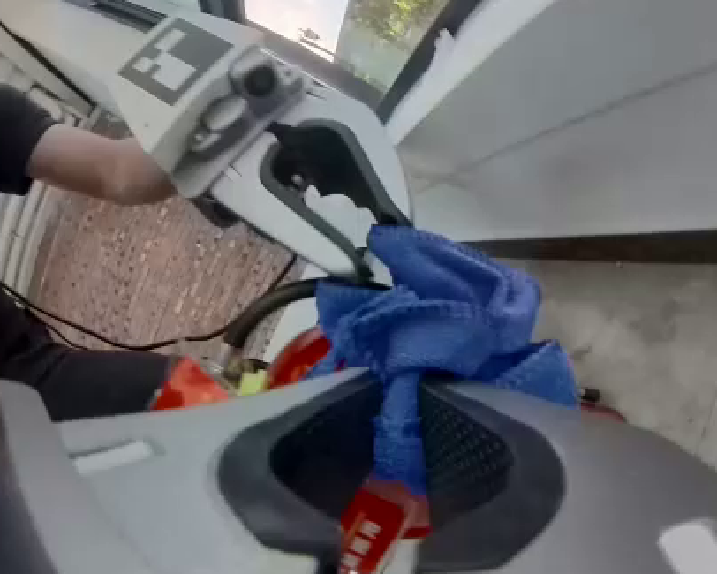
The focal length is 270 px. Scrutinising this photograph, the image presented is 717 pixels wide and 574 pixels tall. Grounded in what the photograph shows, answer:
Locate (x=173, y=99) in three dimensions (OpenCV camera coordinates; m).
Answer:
(-0.099, -0.090, 0.105)

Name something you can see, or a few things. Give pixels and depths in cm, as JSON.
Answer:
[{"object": "cloth", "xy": [433, 309], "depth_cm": 10.5}]

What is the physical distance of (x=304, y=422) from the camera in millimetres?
74

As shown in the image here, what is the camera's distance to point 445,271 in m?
0.12

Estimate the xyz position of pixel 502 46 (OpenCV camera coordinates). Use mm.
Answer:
(102, -174, 128)

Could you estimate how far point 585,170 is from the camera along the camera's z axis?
7.76 inches

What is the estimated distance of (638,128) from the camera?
0.381ft

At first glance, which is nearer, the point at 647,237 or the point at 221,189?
the point at 221,189

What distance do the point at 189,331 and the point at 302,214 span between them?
2.23 meters

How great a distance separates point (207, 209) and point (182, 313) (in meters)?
2.15

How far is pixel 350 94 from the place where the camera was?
793mm

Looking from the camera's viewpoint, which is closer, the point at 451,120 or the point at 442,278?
the point at 442,278

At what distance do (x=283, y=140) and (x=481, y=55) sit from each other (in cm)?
18.0

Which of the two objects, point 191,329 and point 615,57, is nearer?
point 615,57

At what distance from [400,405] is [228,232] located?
82.16 inches

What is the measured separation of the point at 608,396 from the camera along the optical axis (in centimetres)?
26.8

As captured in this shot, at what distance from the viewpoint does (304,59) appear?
0.74 meters

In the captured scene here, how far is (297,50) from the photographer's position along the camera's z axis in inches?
28.39
